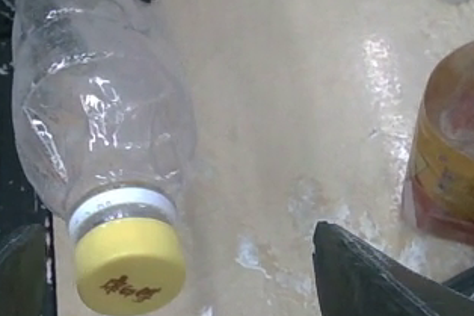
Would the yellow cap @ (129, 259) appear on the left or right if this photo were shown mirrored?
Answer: right
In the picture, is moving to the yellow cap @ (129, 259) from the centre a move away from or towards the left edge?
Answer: towards
